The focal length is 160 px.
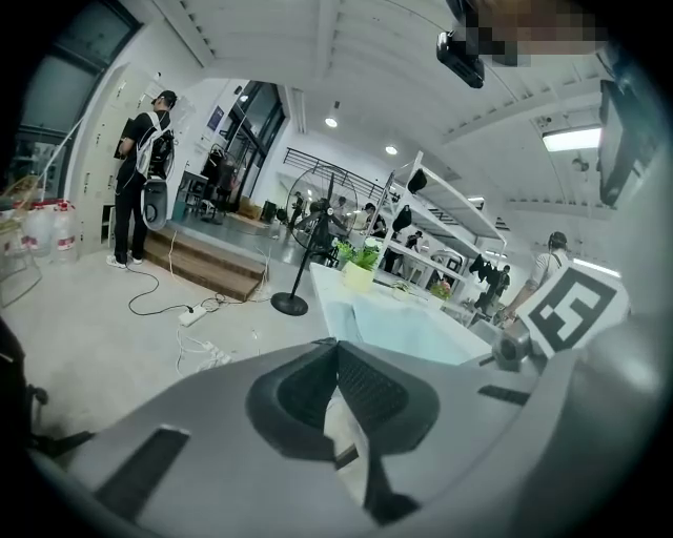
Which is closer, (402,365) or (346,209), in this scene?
(402,365)

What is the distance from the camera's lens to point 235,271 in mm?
1584

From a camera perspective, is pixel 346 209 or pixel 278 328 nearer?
pixel 278 328

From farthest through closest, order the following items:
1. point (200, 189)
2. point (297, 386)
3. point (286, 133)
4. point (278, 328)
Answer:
point (286, 133)
point (200, 189)
point (278, 328)
point (297, 386)

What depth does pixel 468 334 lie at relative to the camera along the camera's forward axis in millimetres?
501

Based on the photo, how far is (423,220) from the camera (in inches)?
63.86

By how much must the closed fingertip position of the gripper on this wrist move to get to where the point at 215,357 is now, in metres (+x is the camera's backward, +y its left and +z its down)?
(-0.609, 0.713, 0.489)

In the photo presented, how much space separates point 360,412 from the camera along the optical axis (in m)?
0.074

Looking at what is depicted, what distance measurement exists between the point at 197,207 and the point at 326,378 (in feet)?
11.846

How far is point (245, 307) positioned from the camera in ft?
4.246

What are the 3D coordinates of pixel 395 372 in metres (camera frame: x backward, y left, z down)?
(-0.066, -0.029, 0.052)

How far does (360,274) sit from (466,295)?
287.5cm

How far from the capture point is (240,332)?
100.6 cm

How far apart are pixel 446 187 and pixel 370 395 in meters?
2.001

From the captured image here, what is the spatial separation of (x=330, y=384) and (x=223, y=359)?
103.6 cm

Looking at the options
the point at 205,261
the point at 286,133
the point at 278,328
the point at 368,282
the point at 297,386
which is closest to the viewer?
the point at 297,386

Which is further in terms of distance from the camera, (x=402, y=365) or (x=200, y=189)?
(x=200, y=189)

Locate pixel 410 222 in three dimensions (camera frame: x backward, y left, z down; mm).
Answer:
(-1364, -694, -401)

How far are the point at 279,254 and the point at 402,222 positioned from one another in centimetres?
172.6

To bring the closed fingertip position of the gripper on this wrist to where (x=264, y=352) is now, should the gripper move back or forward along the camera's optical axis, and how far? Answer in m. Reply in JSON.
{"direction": "forward", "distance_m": 0.841}

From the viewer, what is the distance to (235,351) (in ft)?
2.758

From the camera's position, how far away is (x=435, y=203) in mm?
1979

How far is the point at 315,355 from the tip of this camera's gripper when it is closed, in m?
0.032

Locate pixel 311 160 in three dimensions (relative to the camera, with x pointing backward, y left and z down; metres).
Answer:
(-6.322, 1.067, -4.725)

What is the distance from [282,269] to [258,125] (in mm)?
5127

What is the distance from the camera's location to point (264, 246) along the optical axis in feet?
7.749

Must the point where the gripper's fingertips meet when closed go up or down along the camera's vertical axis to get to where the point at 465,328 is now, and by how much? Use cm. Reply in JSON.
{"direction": "down", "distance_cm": 23.1}
